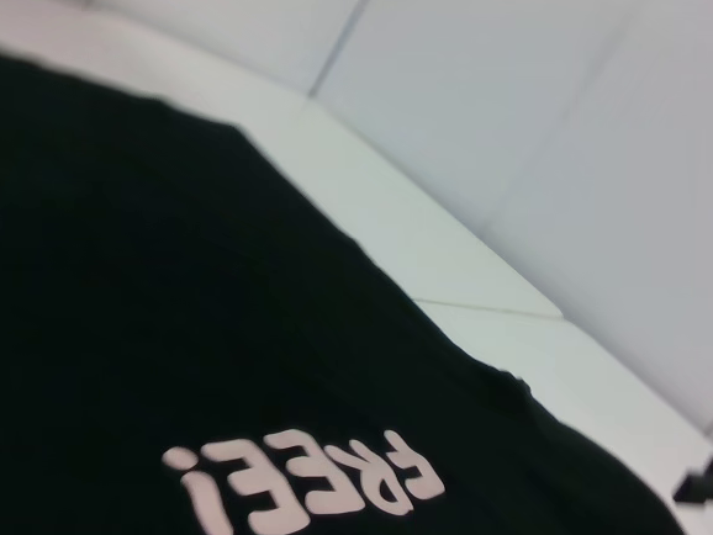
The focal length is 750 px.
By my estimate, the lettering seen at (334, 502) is 0.340 meters from the camera.
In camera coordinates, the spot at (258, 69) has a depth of 1.074 meters.
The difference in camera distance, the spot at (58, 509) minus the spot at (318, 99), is -0.898 meters.
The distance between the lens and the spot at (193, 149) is 0.640 meters.
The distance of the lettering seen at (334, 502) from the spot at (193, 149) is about 0.386 meters.
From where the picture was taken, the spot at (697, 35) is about 0.854 meters away.
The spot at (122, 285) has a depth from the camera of 0.396 meters.
